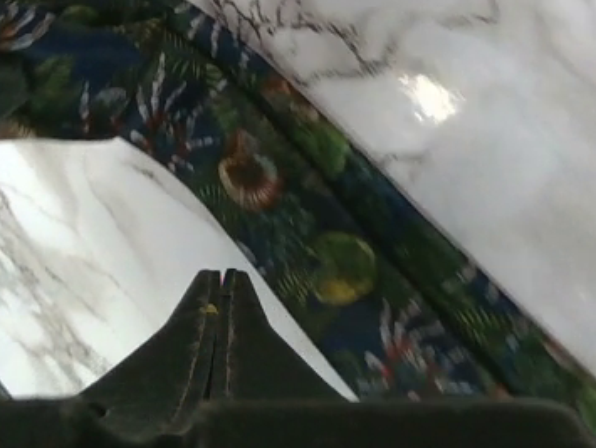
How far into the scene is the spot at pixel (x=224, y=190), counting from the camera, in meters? approx. 0.182 m
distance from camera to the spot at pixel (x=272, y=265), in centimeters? approx. 18.4 cm
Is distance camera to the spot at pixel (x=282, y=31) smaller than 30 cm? yes
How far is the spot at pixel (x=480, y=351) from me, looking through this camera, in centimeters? approx. 16.6 cm
